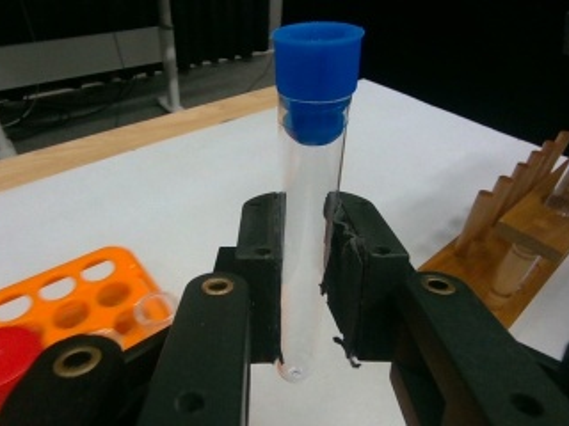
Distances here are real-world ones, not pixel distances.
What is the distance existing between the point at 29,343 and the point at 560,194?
276 mm

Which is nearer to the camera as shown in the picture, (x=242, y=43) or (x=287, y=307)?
(x=287, y=307)

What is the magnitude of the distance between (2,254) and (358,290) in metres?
0.31

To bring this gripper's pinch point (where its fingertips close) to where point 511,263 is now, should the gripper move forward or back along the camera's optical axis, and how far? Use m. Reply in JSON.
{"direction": "forward", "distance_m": 0.126}

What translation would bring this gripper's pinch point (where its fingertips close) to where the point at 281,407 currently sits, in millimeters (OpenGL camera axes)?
(-6, -101, -101)

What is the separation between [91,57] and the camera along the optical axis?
5.142 ft

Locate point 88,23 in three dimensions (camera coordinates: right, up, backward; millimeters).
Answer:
(-914, 882, -1750)

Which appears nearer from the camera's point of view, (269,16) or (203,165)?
(203,165)

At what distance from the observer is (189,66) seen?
2315 millimetres

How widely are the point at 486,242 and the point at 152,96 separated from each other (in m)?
2.01

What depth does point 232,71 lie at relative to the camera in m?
2.38

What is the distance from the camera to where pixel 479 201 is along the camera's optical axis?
27.0 cm

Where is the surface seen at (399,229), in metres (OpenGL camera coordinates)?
(0.101, -0.015, -0.345)

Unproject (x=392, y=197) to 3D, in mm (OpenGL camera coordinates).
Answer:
(105, 15, -381)

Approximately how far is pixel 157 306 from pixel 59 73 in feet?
5.51

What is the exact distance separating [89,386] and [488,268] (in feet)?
0.98

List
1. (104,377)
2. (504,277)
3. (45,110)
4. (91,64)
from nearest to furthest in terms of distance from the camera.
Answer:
(104,377), (504,277), (91,64), (45,110)

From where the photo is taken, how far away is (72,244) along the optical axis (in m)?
0.30

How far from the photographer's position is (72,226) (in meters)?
0.31

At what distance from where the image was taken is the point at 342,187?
390 mm

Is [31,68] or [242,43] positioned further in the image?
[242,43]

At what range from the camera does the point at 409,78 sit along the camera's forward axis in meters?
1.12

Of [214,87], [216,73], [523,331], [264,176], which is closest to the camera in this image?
[523,331]

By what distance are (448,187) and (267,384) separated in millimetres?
284

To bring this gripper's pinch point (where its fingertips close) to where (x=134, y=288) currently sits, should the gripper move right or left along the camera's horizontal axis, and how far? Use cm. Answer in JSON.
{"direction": "left", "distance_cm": 8.8}

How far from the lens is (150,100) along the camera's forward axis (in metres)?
1.98

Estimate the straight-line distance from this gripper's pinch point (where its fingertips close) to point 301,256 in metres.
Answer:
0.03
